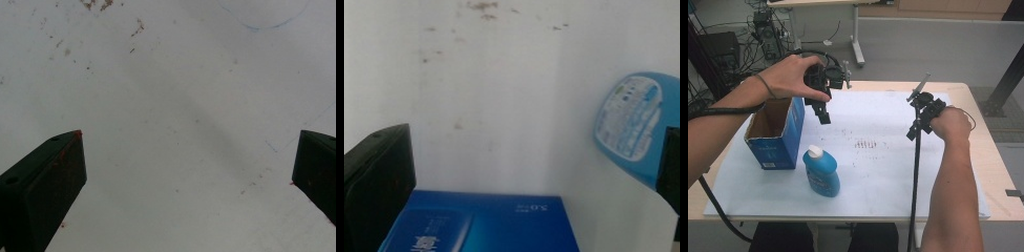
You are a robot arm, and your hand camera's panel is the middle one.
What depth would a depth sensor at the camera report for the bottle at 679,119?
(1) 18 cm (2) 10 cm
1
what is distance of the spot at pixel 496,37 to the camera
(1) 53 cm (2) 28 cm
2
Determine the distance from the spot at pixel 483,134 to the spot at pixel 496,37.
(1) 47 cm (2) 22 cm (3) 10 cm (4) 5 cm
3
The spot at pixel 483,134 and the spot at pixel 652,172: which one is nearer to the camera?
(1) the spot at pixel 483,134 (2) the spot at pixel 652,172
2
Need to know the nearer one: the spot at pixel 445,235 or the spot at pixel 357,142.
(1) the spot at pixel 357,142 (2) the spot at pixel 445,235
2
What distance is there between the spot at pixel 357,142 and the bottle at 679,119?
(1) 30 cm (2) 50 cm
1
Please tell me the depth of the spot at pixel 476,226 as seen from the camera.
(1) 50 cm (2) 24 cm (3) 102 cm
2
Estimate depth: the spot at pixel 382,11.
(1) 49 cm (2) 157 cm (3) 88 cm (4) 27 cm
4
